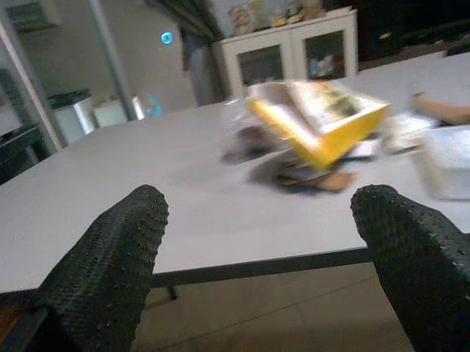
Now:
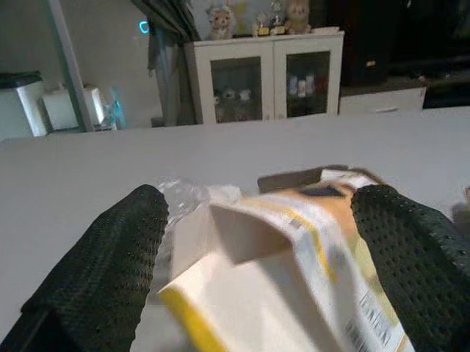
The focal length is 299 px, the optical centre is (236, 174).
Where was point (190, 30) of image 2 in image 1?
[215, 31]
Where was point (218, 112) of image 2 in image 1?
hidden
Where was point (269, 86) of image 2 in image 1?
[291, 70]
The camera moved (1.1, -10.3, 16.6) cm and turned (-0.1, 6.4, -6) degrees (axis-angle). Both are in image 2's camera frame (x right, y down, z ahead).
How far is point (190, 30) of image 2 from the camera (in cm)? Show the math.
Match in image 1: (215, 31)
Lens distortion: small
Without the rotation = (215, 31) rotated by (0.1, -6.4, 6) degrees = (196, 26)
Disparity in x = 196 - 190 = 6 px, too small to triangulate
Depth: about 133.8 cm
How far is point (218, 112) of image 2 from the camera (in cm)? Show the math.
Match in image 1: hidden, so can't triangulate
Depth: about 128.9 cm
